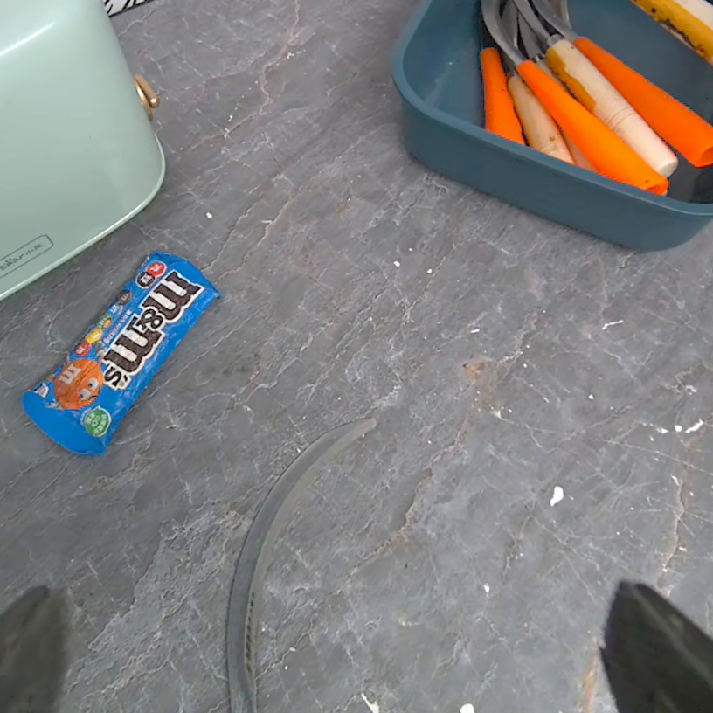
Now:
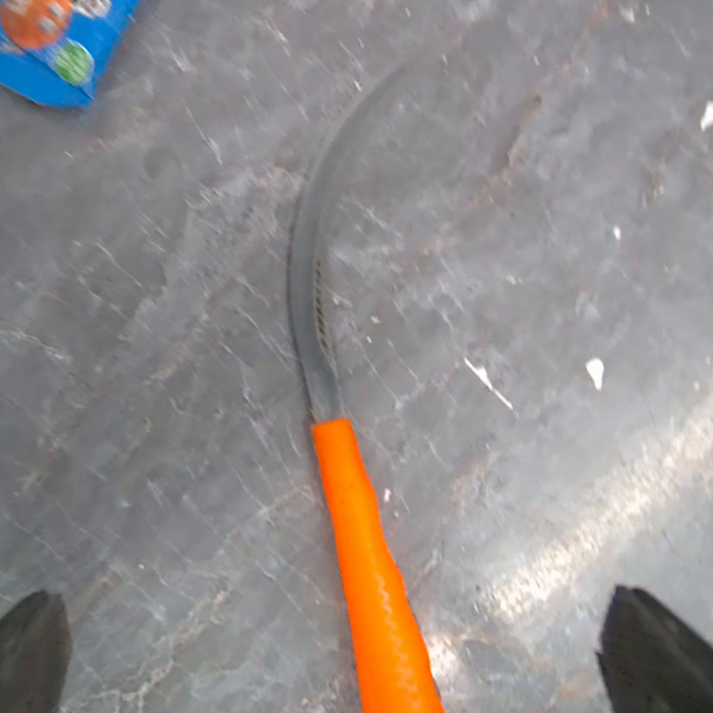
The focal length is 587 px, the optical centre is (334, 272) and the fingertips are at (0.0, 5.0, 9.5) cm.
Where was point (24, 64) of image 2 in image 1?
[62, 418]
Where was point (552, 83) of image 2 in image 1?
[440, 460]
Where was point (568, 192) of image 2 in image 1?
[450, 550]
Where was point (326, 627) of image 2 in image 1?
out of view
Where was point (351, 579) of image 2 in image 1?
out of view
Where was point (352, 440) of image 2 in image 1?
out of view
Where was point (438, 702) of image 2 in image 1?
out of view
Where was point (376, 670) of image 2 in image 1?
out of view
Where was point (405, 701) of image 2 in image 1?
out of view
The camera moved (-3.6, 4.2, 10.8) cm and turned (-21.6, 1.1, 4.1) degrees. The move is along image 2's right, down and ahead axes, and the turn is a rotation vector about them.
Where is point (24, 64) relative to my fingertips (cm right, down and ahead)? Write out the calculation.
Same point in image 1: (62, 418)
Lens distortion: small, but non-square pixels can throw off triangulation
Depth by eye ≈ 24.8 cm
Right of the camera ≈ -13.1 cm
Down from the camera ≈ -8.2 cm
Offset = (right, down, depth) - fingertips = (-13.1, -8.2, 24.8) - (0.0, 5.0, 9.5) = (-13.1, -13.2, 15.3) cm
Between the fingers? no
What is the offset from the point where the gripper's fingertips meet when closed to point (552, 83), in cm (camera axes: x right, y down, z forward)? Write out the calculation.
Same point in image 1: (440, 460)
Lens distortion: small, but non-square pixels can throw off triangulation
Depth by eye ≈ 25.7 cm
Right of the camera ≈ 9.6 cm
Down from the camera ≈ -7.8 cm
Offset = (right, down, depth) - fingertips = (9.6, -7.8, 25.7) - (0.0, 5.0, 9.5) = (9.6, -12.8, 16.2) cm
Between the fingers? no
